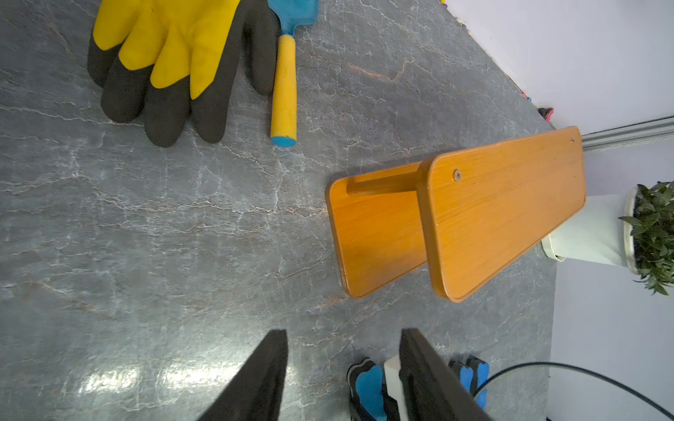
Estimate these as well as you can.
Which is farther out, the point at (449, 59) or the point at (620, 66)?
=> The point at (620, 66)
Which is farther out, the point at (501, 291) or the point at (233, 37)?
=> The point at (501, 291)
Which is farther out, the point at (324, 372) or the point at (221, 274)?
=> The point at (324, 372)
What's the camera depth reading for the point at (464, 99)? Roughly is fine.
=> 16 inches
How far from the point at (449, 59) is the point at (324, 372)? Roughly is fine.
=> 19 inches
The point at (620, 66) to the point at (501, 291), how far? Roughly is fine.
=> 19 inches
